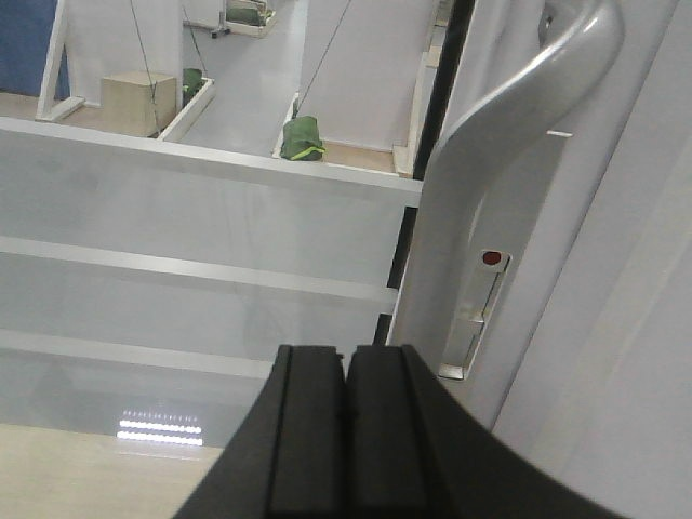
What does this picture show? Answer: A black gripper points toward a pale grey panelled structure with a thick silver tube on the right, and a tan box and green bundles are visible beyond its top edge.
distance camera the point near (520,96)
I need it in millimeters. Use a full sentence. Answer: The z-distance from the camera to the point near (520,96) is 187 mm.
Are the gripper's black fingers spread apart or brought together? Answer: Together, closed or nearly closed
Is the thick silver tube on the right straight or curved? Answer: Curved
